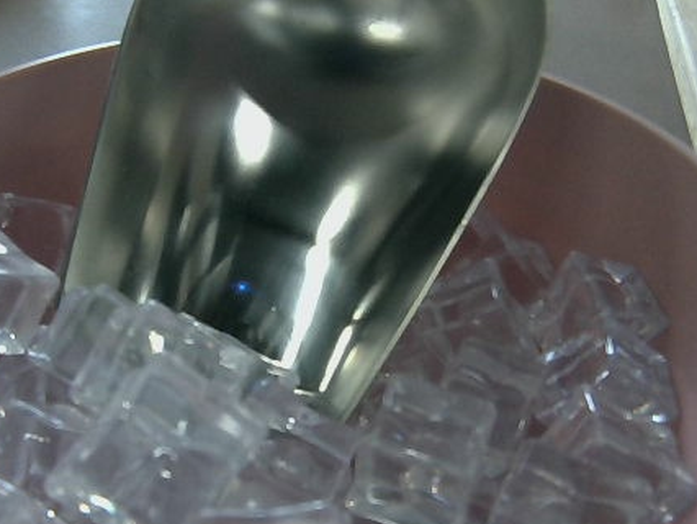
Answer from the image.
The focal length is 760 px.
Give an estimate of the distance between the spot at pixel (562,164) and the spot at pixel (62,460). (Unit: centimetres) Looks like 15.5cm.
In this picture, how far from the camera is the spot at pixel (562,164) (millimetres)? It's roughly 221mm from the lens.
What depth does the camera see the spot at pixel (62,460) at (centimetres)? It's 14.0cm away.
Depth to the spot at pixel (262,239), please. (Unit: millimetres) About 183mm.
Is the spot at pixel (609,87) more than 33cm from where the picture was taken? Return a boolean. True
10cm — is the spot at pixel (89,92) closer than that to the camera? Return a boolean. False
